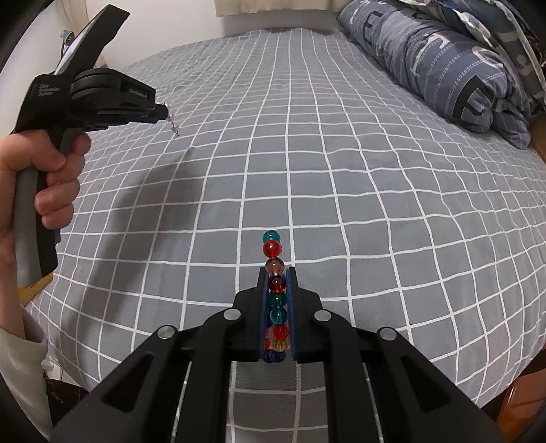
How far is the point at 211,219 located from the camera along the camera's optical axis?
21.7 cm

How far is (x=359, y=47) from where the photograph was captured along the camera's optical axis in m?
0.614

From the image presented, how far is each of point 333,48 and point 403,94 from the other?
0.436m

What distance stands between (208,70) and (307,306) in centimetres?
78.6

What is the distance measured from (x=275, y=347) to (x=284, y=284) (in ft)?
0.121

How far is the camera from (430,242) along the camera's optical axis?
0.570 ft

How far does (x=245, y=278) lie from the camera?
18.0cm

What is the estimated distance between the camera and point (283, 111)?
13.06 inches

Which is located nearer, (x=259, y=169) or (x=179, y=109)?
(x=259, y=169)

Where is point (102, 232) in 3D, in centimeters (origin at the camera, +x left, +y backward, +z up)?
(23.2, -21.9, -1.5)

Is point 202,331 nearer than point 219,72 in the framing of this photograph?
Yes

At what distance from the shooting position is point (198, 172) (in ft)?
0.844

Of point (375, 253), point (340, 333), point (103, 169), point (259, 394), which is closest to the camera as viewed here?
point (340, 333)

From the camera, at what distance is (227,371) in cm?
5.4

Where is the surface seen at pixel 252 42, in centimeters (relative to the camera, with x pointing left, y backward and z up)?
(10.0, -68.9, 79.6)

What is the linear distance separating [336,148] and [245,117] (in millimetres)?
169

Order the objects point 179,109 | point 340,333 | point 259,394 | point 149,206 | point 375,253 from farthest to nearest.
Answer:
point 179,109 > point 149,206 > point 375,253 > point 259,394 > point 340,333

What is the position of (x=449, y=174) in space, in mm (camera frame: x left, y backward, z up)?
(-246, -214, 66)

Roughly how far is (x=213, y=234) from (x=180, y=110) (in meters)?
0.354

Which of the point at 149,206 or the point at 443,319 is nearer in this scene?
the point at 443,319

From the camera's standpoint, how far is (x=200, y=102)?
408mm

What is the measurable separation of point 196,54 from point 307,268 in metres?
1.047

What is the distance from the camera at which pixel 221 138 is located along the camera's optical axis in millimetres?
297
